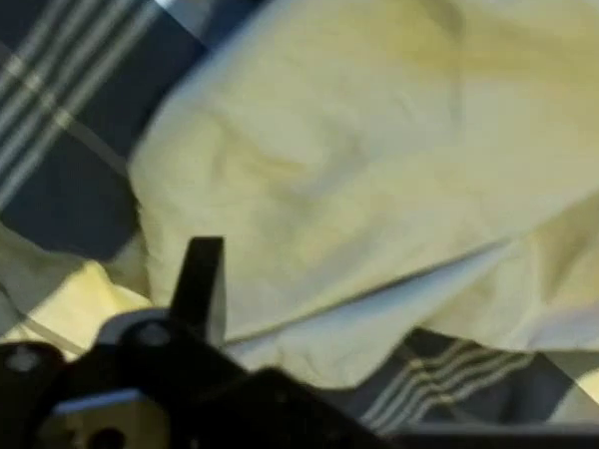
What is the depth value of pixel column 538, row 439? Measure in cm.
Estimated at 9.7 cm.
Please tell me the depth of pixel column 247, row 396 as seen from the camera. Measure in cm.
Roughly 9.4 cm from the viewpoint.
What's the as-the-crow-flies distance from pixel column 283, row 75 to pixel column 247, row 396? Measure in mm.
About 246 mm apart.
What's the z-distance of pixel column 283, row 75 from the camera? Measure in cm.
The camera is 32.4 cm from pixel column 283, row 75.
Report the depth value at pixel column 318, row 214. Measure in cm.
I'd estimate 38.5 cm.
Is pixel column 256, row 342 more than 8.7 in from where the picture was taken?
Yes.
